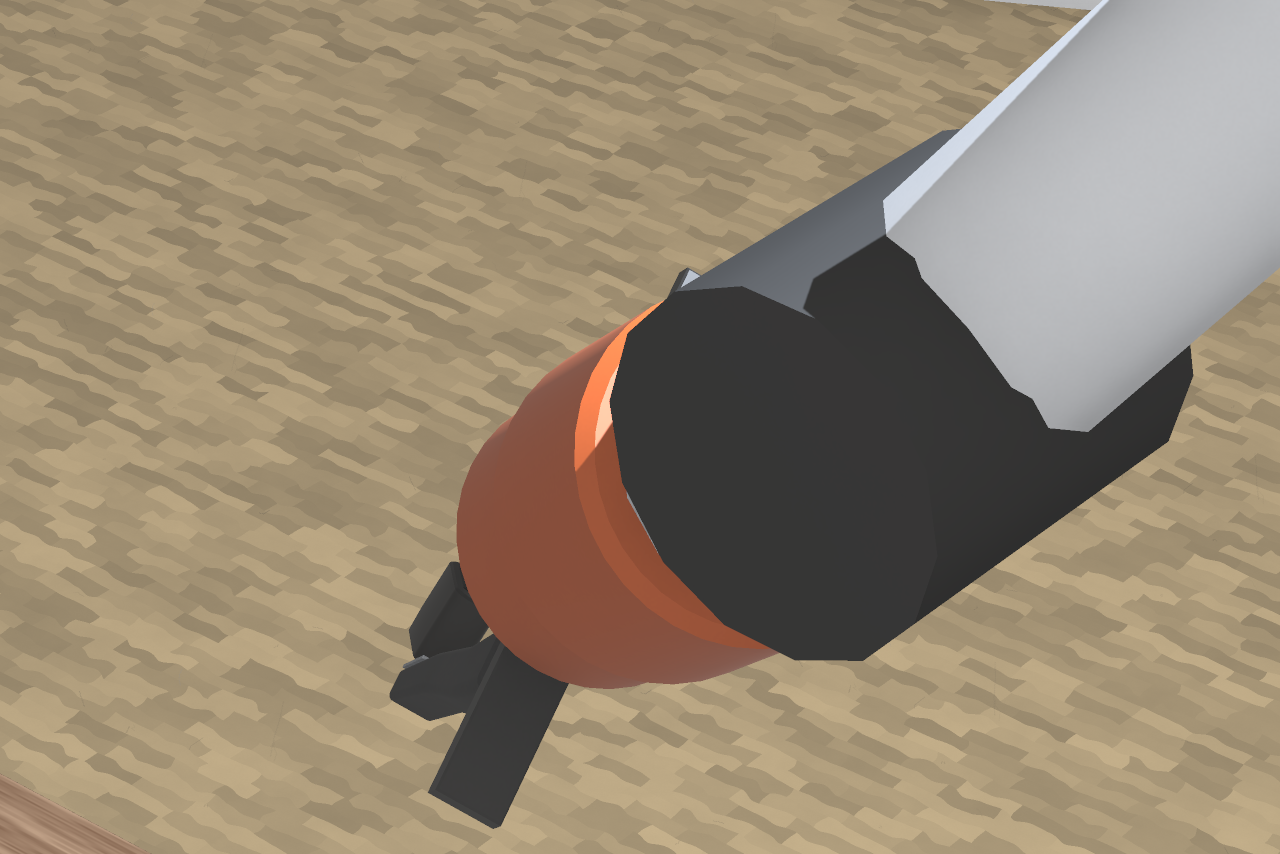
Operator: Along the viewing direction, how far away is the spot at pixel [327, 315]? No need to be exact.
Robot: ~11 ft
Operator: Tell me which of the spot at pixel [439, 841] and the spot at pixel [91, 62] is more distant from the lens.
Robot: the spot at pixel [91, 62]
Operator: which one closer to camera, the spot at pixel [1106, 362] or the spot at pixel [1218, 785]?
Robot: the spot at pixel [1106, 362]
Operator: Estimate the camera's range to the spot at pixel [567, 813]. No need to be exact.
Robot: ~9 ft
Operator: Taking 1.4 ft as the threshold, is the spot at pixel [912, 470] beyond it from the camera? Answer yes or no.
Robot: yes
